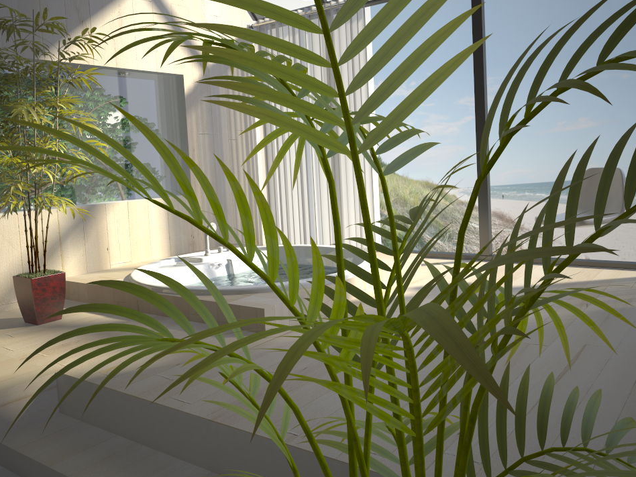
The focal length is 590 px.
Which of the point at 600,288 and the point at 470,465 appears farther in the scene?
the point at 600,288

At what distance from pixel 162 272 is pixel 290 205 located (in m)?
1.68

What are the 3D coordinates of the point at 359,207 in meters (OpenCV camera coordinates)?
(0.34, -0.25, 4.87)

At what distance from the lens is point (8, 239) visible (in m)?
3.64

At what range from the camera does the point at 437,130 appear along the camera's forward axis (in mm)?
14048

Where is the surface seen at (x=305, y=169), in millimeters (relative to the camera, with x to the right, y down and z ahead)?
(-110, -609, 5201)

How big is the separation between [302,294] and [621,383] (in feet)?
5.03

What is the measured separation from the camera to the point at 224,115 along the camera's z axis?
508 cm

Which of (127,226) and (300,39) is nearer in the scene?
(127,226)

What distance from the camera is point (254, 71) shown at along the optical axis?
63 centimetres

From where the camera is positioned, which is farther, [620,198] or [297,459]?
[620,198]

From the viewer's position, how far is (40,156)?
316 centimetres

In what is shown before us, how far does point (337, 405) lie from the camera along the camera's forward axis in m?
2.01

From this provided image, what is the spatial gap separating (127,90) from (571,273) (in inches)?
132

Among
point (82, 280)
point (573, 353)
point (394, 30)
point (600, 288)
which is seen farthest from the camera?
point (394, 30)

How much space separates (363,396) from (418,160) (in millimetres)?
13962

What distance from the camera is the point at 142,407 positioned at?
2.14 metres

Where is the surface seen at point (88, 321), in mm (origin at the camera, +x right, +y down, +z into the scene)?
(-1268, 454, 3288)

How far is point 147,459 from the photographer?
6.77 ft

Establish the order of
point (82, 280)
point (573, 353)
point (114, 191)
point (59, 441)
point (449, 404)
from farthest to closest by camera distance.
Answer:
point (114, 191), point (82, 280), point (573, 353), point (59, 441), point (449, 404)

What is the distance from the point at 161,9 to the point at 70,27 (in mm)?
823

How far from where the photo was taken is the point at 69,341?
291 cm

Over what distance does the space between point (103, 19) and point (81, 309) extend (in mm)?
4042
